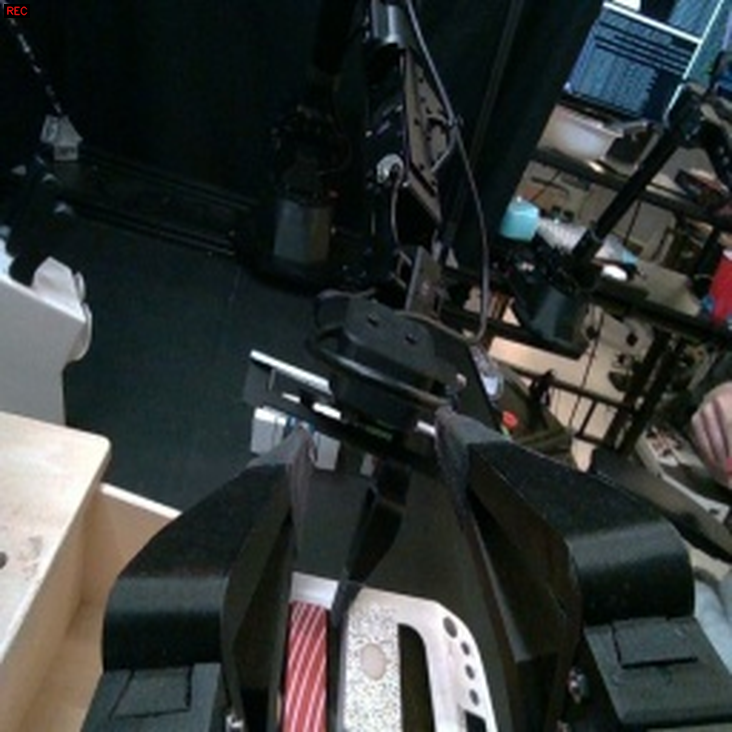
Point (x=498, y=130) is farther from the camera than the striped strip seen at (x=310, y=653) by 74 centimetres.
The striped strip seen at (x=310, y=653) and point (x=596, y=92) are 122 centimetres apart.
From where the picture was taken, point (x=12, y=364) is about 30 centimetres away.
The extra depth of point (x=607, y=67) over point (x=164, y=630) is 101 centimetres.
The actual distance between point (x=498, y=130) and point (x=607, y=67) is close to 35 centimetres.
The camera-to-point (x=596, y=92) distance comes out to 109 centimetres.
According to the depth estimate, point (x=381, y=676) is 24 centimetres from the camera.
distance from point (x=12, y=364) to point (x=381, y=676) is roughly 28 centimetres
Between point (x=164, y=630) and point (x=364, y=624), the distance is 21 centimetres.
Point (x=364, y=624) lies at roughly 26 centimetres from the camera.
